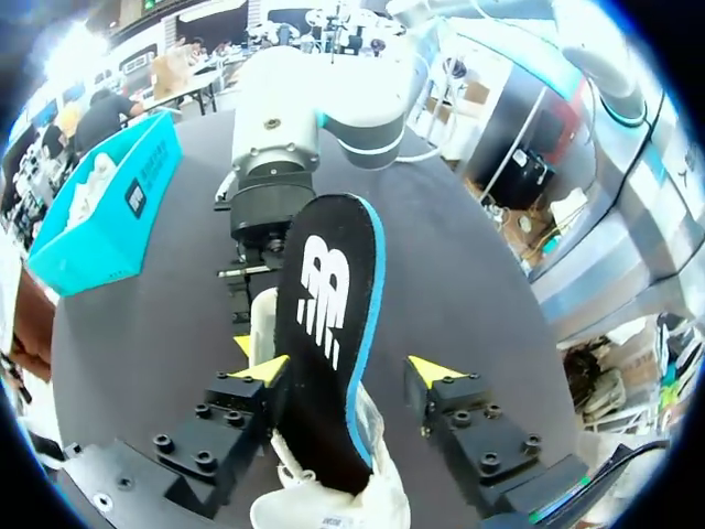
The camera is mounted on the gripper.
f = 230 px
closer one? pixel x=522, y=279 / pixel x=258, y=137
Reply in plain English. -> That would be pixel x=258, y=137.
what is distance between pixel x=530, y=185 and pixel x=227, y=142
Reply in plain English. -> They're about 215.6 centimetres apart.
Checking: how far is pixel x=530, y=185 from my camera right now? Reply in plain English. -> Around 147.0 centimetres.
